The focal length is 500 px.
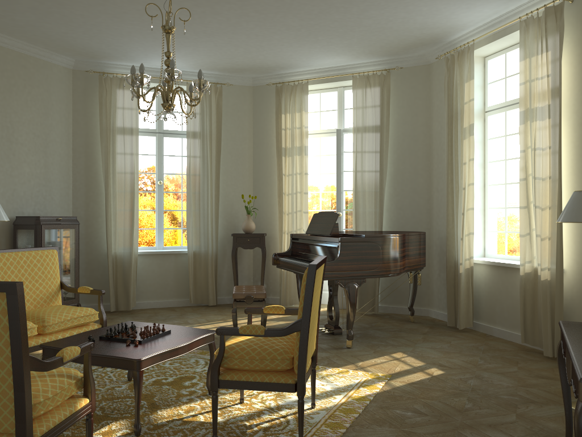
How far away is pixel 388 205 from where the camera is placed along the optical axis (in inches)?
285

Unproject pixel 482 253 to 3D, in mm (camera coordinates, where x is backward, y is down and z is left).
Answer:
(-6393, 443, -2433)

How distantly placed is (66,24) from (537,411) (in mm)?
6084

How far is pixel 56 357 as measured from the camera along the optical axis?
2361 millimetres

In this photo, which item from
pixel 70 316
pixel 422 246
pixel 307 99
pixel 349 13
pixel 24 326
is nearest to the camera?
pixel 24 326

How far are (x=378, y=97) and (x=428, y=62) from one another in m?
0.80

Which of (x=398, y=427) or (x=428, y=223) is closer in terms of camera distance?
(x=398, y=427)

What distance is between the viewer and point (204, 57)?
7.03 meters

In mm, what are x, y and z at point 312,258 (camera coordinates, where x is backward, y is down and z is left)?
(-5855, 465, -248)

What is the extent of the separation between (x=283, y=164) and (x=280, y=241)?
1191 mm

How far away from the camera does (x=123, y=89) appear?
727 centimetres

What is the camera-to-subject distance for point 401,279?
23.5 ft

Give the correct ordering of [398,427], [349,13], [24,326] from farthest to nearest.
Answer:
[349,13] > [398,427] > [24,326]

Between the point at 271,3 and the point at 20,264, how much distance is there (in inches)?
139

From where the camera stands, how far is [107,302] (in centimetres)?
740

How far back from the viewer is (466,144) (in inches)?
234

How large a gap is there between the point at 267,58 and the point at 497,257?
4056mm

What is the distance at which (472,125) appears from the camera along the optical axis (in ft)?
19.4

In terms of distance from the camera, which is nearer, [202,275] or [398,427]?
[398,427]

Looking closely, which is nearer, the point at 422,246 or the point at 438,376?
the point at 438,376

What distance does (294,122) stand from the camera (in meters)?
7.67

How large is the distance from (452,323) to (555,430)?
3.00 metres

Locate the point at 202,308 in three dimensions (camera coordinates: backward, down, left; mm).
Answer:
(-7620, 1353, 1345)
